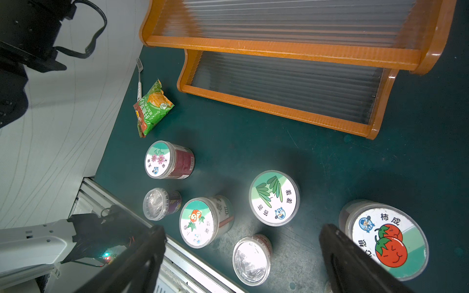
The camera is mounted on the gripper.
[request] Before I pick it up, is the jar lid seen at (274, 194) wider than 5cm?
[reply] yes
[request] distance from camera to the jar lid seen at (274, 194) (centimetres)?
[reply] 27.6
